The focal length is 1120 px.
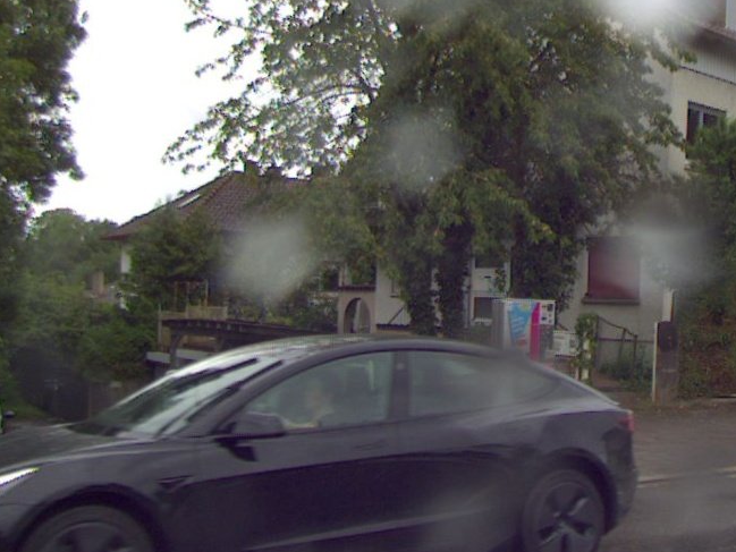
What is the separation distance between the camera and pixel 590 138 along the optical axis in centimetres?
1820

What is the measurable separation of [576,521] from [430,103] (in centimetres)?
1146

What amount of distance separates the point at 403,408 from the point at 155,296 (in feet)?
99.9

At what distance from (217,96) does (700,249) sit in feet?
28.3

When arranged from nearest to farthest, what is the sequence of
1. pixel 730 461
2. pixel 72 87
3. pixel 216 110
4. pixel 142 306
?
pixel 730 461 → pixel 216 110 → pixel 142 306 → pixel 72 87

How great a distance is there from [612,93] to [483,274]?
8820 millimetres

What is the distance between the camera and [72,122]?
1592 inches

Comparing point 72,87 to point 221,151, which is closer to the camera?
point 221,151

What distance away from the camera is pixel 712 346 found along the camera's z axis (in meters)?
18.0

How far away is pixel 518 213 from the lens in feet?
63.5

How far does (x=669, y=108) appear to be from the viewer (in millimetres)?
23702

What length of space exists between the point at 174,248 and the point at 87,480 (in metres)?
31.1

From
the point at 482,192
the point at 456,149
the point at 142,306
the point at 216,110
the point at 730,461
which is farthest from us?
the point at 142,306

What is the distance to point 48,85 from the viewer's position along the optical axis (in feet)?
123

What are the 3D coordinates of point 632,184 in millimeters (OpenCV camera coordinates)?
(4696, -1562, 19502)

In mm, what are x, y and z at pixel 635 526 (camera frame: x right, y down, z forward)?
(1739, 1562, 7054)

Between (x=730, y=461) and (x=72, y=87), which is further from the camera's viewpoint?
(x=72, y=87)

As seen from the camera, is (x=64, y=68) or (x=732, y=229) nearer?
(x=732, y=229)

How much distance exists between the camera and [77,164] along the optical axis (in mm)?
40697

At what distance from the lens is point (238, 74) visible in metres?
22.3

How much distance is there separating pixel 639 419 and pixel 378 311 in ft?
76.6

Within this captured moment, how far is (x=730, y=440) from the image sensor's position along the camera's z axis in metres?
12.6

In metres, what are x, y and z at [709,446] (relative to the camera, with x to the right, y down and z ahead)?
(3.86, 1.84, 12.24)
